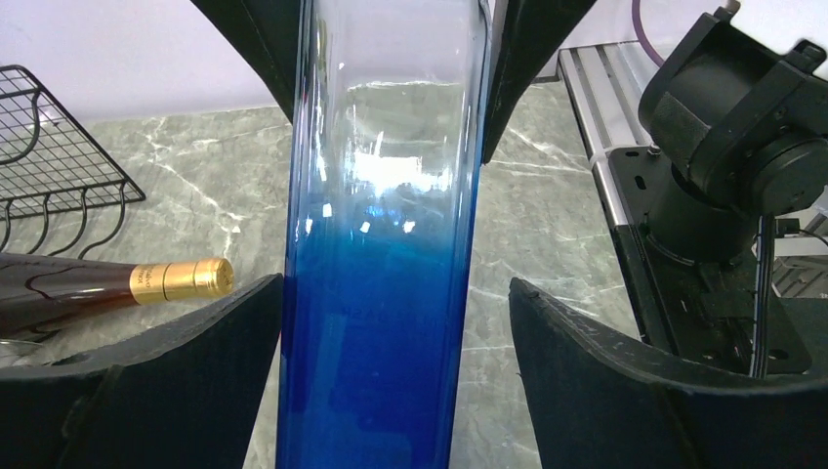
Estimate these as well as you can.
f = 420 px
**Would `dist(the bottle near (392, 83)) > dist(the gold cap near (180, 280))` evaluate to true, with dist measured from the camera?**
no

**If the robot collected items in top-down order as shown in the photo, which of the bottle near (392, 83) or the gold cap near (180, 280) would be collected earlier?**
the bottle

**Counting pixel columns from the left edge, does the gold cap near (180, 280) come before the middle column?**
yes

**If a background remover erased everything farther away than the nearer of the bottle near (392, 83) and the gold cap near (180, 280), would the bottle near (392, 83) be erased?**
no

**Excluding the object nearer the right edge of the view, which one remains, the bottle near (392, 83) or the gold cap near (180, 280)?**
the gold cap

